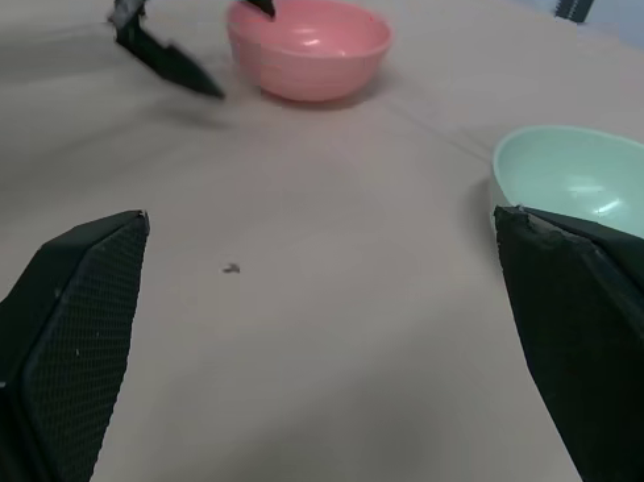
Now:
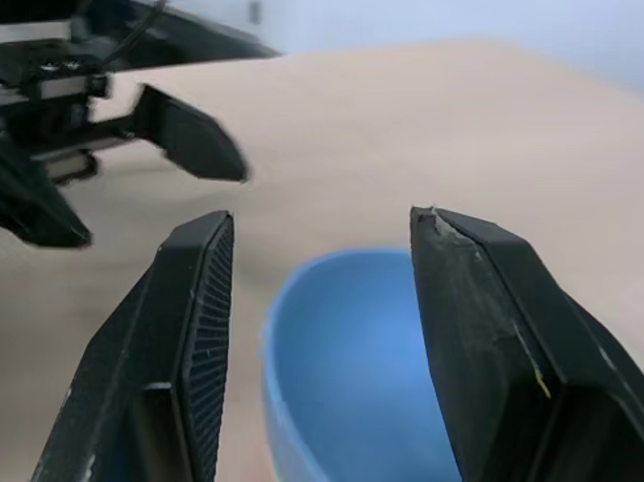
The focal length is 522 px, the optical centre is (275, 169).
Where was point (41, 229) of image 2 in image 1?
moved
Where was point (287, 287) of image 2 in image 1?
moved
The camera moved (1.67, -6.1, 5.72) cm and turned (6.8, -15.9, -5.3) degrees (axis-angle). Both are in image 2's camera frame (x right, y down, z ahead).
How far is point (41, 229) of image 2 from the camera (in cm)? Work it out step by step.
Match in image 1: it moved, so can't triangulate
Depth ~ 18.3 cm
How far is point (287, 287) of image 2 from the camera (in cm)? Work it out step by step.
Match in image 1: it moved, so can't triangulate
Depth ~ 16.9 cm
